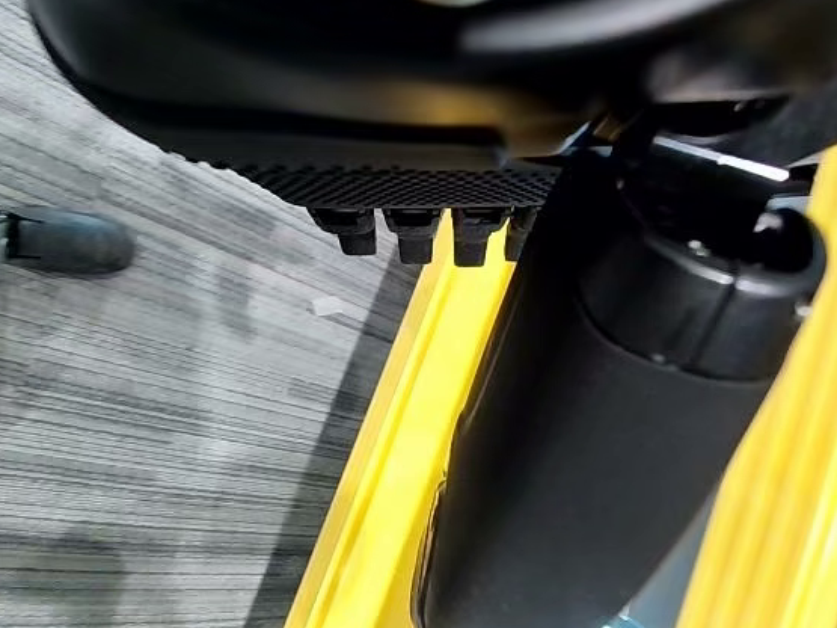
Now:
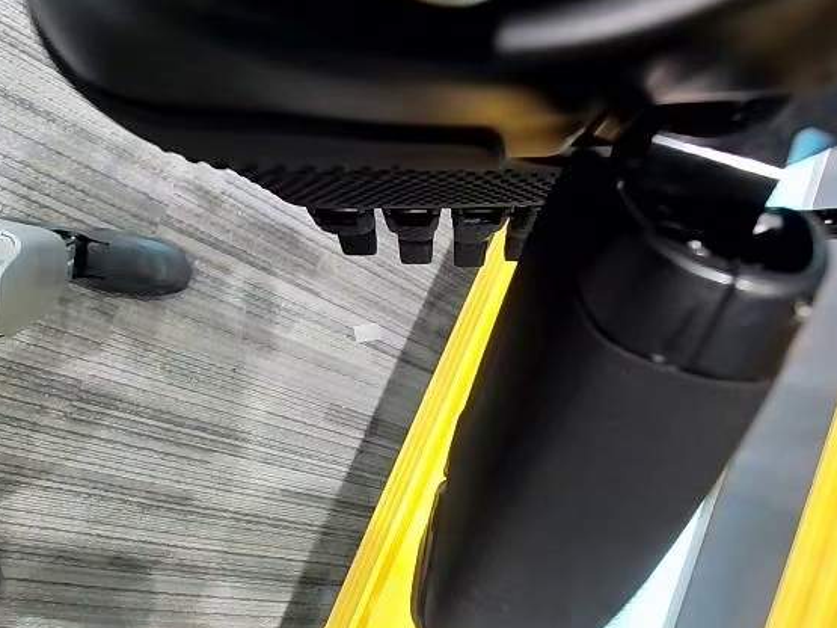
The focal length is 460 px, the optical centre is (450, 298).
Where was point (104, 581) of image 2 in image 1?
[70, 565]
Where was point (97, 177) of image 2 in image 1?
[24, 150]
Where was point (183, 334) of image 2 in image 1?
[130, 313]
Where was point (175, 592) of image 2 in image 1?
[146, 571]
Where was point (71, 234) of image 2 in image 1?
[0, 212]
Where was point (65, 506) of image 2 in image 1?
[23, 493]
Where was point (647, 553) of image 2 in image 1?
on the gripper
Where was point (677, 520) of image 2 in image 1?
on the gripper
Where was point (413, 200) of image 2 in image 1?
on the gripper
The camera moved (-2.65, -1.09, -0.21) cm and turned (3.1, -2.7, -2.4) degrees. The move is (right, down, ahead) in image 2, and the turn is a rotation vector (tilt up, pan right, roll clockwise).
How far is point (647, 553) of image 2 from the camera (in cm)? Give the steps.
Same point in image 1: it moves with the camera, so can't triangulate
Estimated depth ≈ 9.4 cm
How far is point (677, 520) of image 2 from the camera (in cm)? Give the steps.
Same point in image 1: it moves with the camera, so can't triangulate
Estimated depth ≈ 8.8 cm
